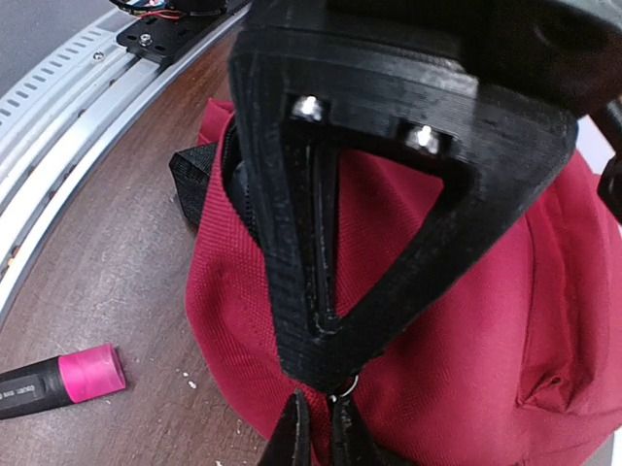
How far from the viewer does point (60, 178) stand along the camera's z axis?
180 millimetres

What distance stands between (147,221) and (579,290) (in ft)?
0.91

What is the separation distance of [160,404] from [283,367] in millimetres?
127

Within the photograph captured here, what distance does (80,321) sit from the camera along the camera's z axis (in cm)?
15.4

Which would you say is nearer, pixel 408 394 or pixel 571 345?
pixel 408 394

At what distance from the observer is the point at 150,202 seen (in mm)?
200

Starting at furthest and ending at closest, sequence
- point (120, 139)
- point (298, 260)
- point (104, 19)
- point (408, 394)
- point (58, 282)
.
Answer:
point (104, 19) > point (120, 139) > point (58, 282) > point (408, 394) > point (298, 260)

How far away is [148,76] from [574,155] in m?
0.35

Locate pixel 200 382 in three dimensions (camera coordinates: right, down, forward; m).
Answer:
(-0.066, 0.087, 0.168)

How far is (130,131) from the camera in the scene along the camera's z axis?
0.705ft

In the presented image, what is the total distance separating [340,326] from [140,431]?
157 millimetres

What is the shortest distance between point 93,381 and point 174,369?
0.05m

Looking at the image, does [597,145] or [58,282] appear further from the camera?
[597,145]

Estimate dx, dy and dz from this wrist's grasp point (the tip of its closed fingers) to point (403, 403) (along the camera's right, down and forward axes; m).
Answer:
(0.029, 0.006, 0.011)

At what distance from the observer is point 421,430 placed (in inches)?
4.07

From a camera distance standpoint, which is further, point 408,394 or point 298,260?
point 408,394

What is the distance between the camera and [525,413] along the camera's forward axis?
13.4 centimetres

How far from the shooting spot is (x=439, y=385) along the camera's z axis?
0.352 ft

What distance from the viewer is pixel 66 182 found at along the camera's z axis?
181mm

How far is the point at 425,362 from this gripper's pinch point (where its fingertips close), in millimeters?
41

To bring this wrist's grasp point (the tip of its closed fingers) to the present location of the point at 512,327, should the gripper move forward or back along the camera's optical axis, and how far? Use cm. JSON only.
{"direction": "forward", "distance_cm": 4.1}

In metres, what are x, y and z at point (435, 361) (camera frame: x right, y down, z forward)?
(0.044, 0.048, 0.109)

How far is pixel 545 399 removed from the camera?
0.13 meters

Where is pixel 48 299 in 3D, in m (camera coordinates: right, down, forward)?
(-0.161, 0.041, 0.150)

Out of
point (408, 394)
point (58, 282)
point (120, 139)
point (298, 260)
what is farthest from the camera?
point (120, 139)

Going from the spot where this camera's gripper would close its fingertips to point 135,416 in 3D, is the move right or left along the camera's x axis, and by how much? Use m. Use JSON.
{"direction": "left", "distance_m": 0.102}

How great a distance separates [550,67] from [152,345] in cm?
20.3
